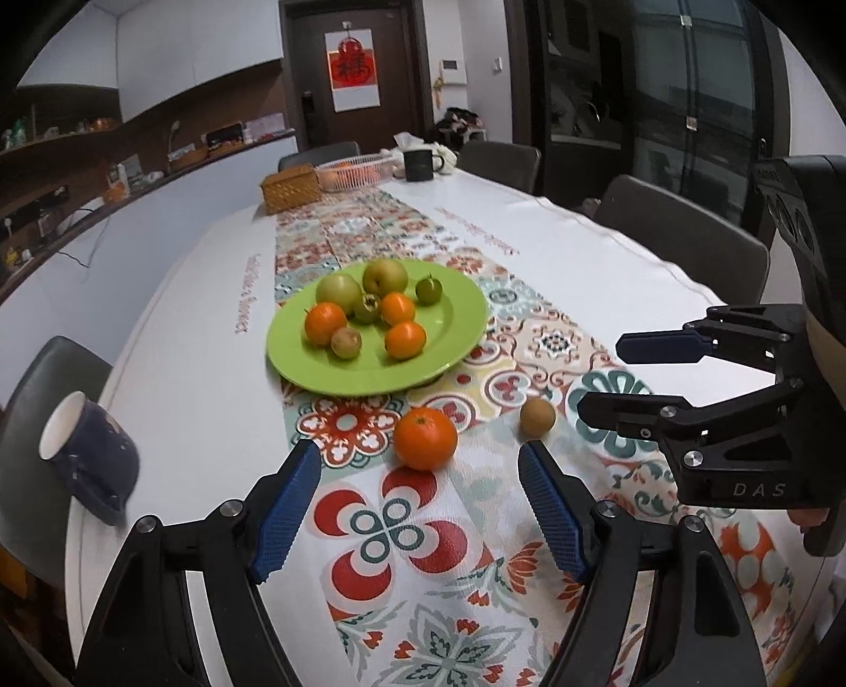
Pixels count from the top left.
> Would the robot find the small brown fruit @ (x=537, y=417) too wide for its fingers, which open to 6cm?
no
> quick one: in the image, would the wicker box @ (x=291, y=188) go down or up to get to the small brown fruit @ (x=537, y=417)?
down
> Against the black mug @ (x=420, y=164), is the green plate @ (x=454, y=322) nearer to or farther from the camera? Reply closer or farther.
closer
